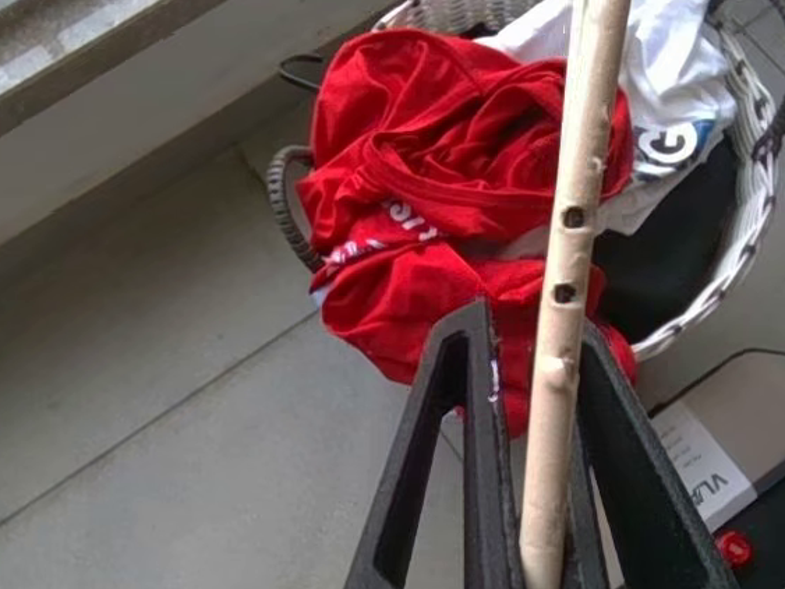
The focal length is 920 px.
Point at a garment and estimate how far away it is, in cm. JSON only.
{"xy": [427, 187], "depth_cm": 64.6}
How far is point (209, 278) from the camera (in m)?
1.074
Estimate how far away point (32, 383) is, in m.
1.044
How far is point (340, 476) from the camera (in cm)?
100.6
